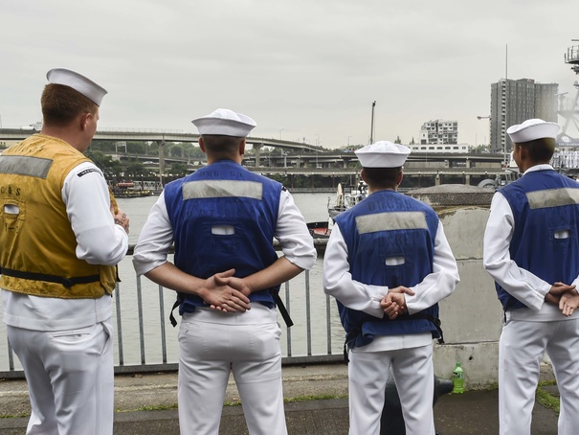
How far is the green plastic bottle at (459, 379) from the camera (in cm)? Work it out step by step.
Endpoints: (457, 361), (459, 393)
Real span ≈ 24.7 cm
Apparent span = √((459 - 457)² + (393 - 361)²) = 32 px
Focal length ≈ 620 px
Distance from the camera = focal length × real span / apparent span = 620 × 24.7 / 32 = 478.6 cm
